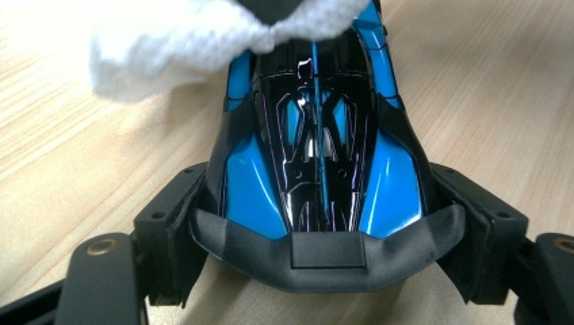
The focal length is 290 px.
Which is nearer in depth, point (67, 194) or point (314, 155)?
Point (314, 155).
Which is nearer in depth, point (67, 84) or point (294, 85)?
Point (294, 85).
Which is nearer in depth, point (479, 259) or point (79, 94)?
Point (479, 259).
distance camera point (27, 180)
~11.3 centimeters.
